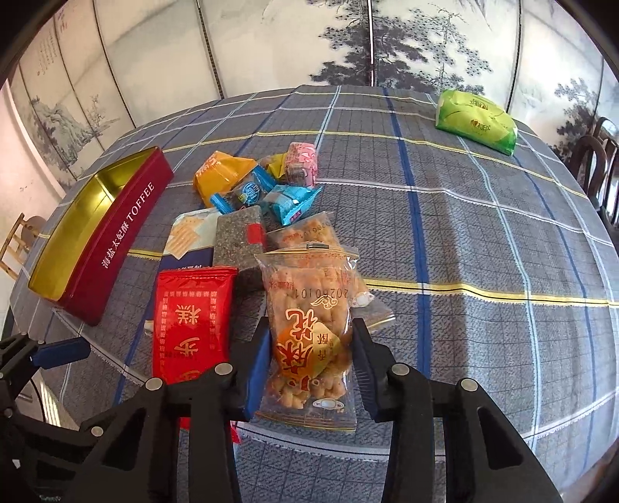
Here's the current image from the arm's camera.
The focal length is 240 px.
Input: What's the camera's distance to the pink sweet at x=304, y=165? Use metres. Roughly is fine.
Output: about 0.19 metres
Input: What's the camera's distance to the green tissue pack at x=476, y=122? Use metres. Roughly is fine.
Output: about 0.24 metres
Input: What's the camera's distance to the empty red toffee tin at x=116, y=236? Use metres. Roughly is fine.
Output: about 0.19 metres
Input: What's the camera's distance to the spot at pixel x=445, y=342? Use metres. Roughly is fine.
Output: about 0.13 metres
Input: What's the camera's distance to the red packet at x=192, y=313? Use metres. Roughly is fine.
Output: about 0.13 metres
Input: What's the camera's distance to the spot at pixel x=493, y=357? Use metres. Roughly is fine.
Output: about 0.12 metres
